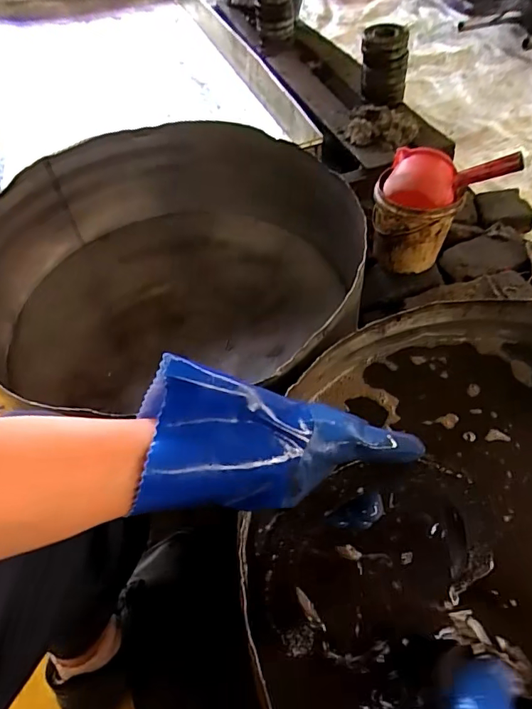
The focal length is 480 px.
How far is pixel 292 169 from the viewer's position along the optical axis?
33.30 inches

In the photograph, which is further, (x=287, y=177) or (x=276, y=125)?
(x=276, y=125)

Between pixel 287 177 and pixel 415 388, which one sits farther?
pixel 287 177

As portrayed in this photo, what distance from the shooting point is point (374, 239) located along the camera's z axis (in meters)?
1.11

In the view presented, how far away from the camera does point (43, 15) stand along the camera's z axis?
1757mm

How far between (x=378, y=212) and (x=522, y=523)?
28.17 inches

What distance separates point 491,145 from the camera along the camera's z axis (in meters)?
1.41

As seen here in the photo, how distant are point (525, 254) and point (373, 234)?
0.34m

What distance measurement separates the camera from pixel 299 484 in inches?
14.52

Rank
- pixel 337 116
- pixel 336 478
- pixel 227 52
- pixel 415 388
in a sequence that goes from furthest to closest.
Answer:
1. pixel 227 52
2. pixel 337 116
3. pixel 415 388
4. pixel 336 478

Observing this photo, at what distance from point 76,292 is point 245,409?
0.67m

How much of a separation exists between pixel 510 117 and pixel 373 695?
1.65 m

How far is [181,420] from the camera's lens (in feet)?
1.14

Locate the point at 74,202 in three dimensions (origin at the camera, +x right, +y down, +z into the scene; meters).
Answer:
(-0.366, -0.290, 0.923)

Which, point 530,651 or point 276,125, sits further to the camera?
point 276,125

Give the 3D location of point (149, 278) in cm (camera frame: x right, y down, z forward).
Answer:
(-22.8, -14.9, 94.3)

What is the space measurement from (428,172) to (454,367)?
0.53 m

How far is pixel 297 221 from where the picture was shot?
908mm

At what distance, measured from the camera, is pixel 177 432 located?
346 millimetres

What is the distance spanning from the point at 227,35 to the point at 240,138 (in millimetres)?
954

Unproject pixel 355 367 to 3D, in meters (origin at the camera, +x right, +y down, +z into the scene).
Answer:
(0.115, 0.017, 0.625)

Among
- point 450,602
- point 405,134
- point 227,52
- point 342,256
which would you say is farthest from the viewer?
point 227,52

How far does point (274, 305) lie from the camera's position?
89.6cm
